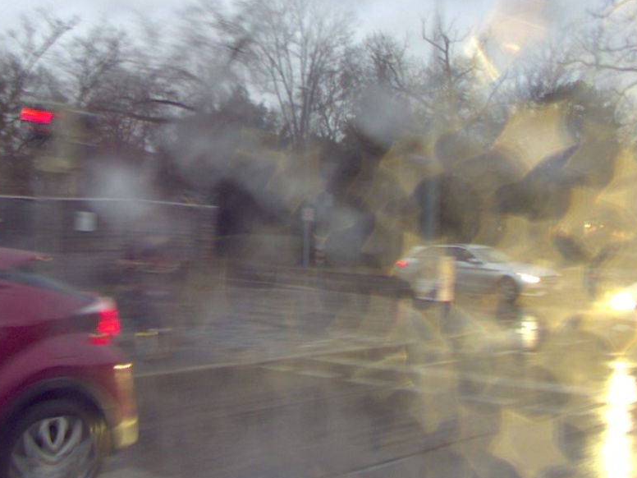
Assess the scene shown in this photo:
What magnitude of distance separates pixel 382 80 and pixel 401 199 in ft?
18.3

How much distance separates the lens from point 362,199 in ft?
157

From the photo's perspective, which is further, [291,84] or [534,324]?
[291,84]

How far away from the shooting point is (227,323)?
547 inches

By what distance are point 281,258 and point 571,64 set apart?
16191mm

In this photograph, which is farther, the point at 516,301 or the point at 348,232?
the point at 348,232

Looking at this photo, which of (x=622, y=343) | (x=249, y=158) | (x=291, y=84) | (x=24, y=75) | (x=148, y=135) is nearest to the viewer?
(x=622, y=343)

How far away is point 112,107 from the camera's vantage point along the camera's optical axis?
912 inches

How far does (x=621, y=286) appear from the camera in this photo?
45.4 ft

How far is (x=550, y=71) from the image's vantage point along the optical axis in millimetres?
42406

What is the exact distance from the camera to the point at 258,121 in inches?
2095

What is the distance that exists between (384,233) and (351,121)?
10.1m

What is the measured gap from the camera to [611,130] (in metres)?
39.4

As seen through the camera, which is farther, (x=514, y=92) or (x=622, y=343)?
(x=514, y=92)

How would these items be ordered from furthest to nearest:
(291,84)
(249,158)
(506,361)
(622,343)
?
(291,84)
(249,158)
(622,343)
(506,361)

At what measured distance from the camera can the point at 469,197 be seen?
45.9 meters

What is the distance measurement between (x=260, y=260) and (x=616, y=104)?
59.9ft

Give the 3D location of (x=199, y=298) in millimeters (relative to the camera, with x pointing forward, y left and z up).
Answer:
(17389, 2578, -1240)

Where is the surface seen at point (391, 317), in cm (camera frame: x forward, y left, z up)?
(1612, -130, -144)

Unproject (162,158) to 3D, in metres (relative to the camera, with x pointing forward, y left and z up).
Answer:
(22.02, 4.28, 2.15)

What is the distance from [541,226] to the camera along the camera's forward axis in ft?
139

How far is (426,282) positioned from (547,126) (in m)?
26.8

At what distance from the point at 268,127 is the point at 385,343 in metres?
41.6
